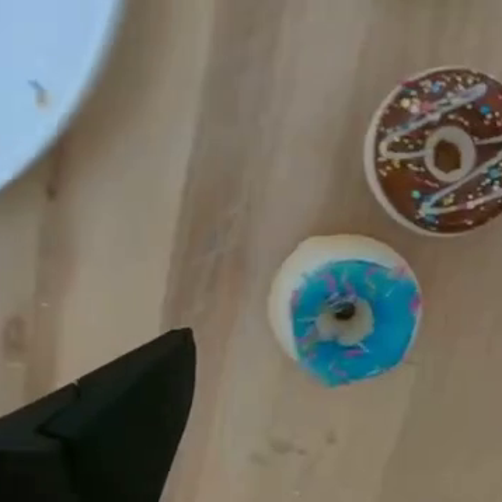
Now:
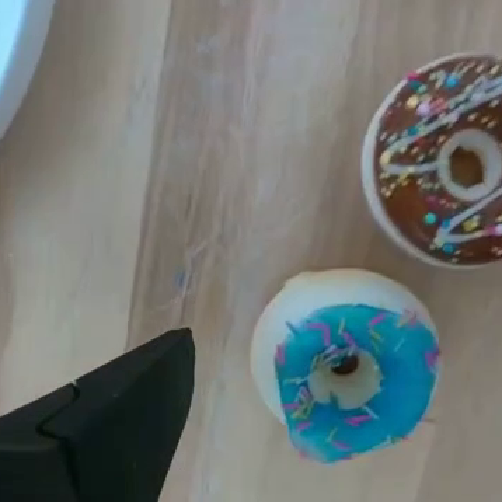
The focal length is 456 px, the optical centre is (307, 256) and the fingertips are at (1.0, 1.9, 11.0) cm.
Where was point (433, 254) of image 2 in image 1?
[418, 223]
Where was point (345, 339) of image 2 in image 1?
[346, 288]
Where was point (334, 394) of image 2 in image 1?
[335, 334]
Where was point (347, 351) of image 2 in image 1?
[347, 298]
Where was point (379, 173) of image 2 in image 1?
[378, 157]
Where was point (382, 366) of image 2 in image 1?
[374, 310]
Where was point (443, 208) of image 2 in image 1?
[427, 187]
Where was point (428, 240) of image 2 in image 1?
[413, 211]
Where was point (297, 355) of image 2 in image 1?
[309, 298]
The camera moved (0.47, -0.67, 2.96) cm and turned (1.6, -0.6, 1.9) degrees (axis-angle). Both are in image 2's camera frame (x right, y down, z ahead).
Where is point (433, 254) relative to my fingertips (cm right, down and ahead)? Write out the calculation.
In image 1: (418, 223)
Lens distortion: small
Without the rotation = (418, 223) rotated by (-1.6, 0.6, -1.9) degrees = (422, 232)
Parallax in y = 232 − 254 = -22 px
Pixels from centre = 232 − 256 = -24 px
Depth = (focal length × move down − pixels from centre × move ahead) / parallax = (456 × (-0.67) − (-24) × 2.96) / (-22) = (-305.52 − (-71.04)) / (-22) = -234.48 / (-22) = 10.7 cm
Right of the camera = (x − centre x) × depth / focal length = (433 − 307) × 10.7 / 456 = 3.0 cm
Down from the camera = (y − centre y) × depth / focal length = (254 − 256) × 10.7 / 456 = 0.0 cm
From the fingertips = (right, down, depth) − fingertips = (3.0, 0.0, 10.7) − (1.0, 1.9, 11.0) = (2.0, -1.9, -0.3) cm
Would closing now pinch that exact spot? no
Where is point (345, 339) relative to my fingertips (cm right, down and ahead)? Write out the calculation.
In image 1: (346, 288)
Lens distortion: small
Without the rotation = (346, 288) rotated by (-1.6, 0.6, -1.9) degrees = (352, 299)
Parallax in y = 299 − 339 = -40 px
Pixels from centre = 299 − 256 = 43 px
Depth = (focal length × move down − pixels from centre × move ahead) / parallax = (456 × (-0.67) − 43 × 2.96) / (-40) = (-305.52 − 127.28) / (-40) = -432.8 / (-40) = 10.8 cm
Right of the camera = (x − centre x) × depth / focal length = (345 − 307) × 10.8 / 456 = 0.9 cm
Down from the camera = (y − centre y) × depth / focal length = (339 − 256) × 10.8 / 456 = 2.0 cm
From the fingertips = (right, down, depth) − fingertips = (0.9, 2.0, 10.8) − (1.0, 1.9, 11.0) = (-0.1, 0.1, -0.2) cm
Would closing now pinch that exact spot? yes
